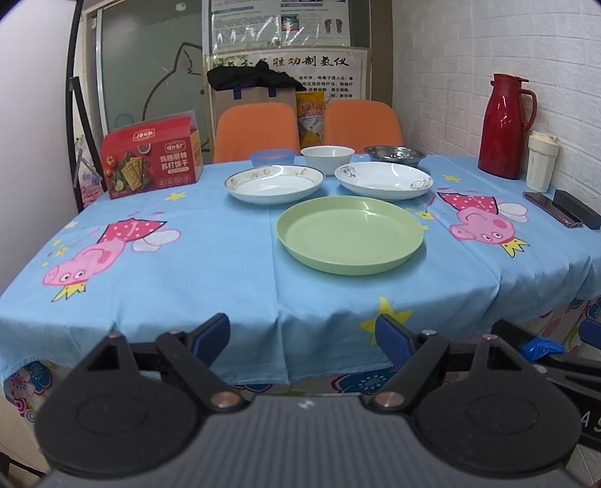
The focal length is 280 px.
Quick one: depth of the surface at (246, 20), in millimeters?
About 1153 millimeters

Pick the nearer of the surface at (449, 456) and the surface at (147, 109).
The surface at (449, 456)

depth check: the surface at (213, 38) beyond the surface at (353, 226)?
Yes

Range to the surface at (477, 294), in millimeters?
About 255 millimeters

How much distance separates the camera from the surface at (351, 80), in millimeters?
About 1413 millimeters

Estimate the distance that separates the surface at (147, 109) and the surface at (351, 80). I need it in millimeters.
About 1259 millimeters

How far is the surface at (477, 294) located from the surface at (353, 226), in millimeters?
About 186 millimeters

